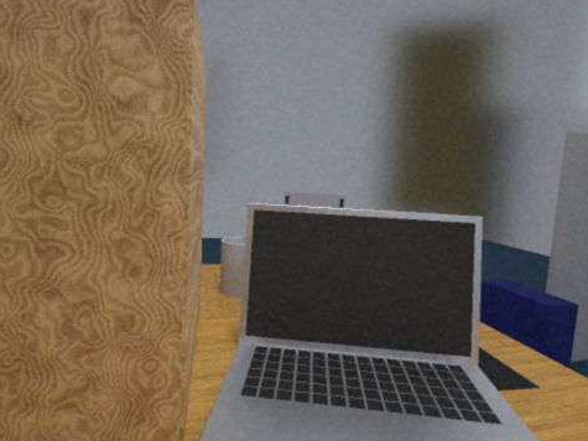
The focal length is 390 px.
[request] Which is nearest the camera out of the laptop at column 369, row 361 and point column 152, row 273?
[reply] Point column 152, row 273.
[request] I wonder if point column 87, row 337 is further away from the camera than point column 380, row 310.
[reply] No.
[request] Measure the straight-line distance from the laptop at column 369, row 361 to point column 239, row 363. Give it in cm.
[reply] About 16.6 centimeters.
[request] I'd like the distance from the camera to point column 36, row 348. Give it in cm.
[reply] About 31.3 centimeters.
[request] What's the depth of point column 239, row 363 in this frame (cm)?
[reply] About 48.3 centimeters.
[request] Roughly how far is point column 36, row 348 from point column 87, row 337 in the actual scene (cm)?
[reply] About 4.1 centimeters.
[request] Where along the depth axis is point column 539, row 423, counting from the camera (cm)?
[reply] About 43.7 centimeters.
